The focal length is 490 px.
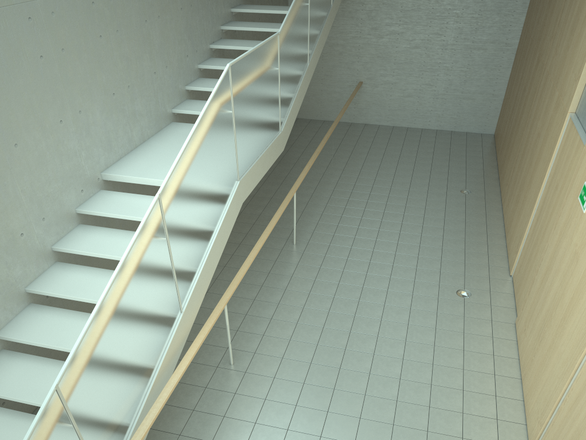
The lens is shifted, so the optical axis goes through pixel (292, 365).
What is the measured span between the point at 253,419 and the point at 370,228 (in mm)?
4187

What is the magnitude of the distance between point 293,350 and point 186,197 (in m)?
2.18

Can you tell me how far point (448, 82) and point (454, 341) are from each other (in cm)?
757

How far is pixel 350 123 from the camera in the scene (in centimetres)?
1130

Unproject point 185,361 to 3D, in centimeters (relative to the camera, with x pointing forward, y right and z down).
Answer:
(408, -90, -3)

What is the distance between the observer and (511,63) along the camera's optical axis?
982cm

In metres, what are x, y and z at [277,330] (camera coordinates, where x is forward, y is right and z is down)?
(5.73, -0.18, -0.41)

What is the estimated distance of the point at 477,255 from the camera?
274 inches

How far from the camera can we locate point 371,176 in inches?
356

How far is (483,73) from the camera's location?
10.1 meters

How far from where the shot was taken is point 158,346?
3.81 m

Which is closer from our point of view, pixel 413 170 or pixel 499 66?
pixel 413 170

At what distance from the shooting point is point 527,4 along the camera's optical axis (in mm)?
9160

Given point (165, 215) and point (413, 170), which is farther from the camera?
point (413, 170)

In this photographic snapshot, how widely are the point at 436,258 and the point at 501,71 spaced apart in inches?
230

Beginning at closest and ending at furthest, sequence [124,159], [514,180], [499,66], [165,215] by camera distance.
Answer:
[165,215]
[124,159]
[514,180]
[499,66]

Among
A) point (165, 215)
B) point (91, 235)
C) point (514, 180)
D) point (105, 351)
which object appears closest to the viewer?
point (105, 351)

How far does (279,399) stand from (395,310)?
6.73 ft

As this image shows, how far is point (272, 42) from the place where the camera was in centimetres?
512

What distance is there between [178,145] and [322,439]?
12.7 ft

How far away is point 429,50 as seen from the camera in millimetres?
10024

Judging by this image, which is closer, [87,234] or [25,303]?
[25,303]

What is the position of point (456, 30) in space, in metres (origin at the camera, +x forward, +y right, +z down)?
(9.70, 3.26, -6.68)
